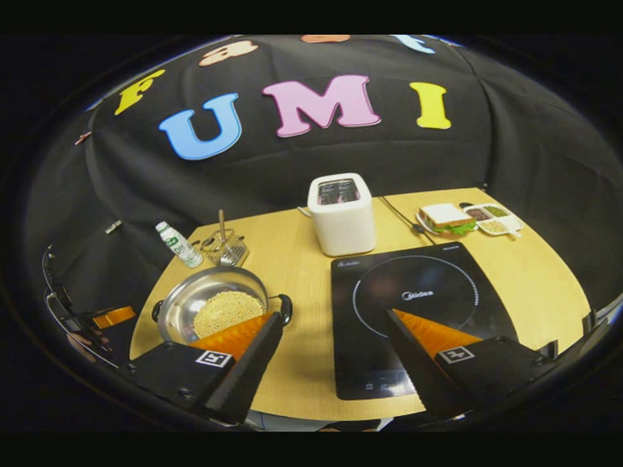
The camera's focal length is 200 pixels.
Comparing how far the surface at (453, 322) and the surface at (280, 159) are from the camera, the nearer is the surface at (453, 322).
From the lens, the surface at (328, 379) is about 8 in away.
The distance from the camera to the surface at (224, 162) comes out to 25 in.
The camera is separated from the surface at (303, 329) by 12 in.
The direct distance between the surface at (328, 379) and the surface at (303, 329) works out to 4 in.
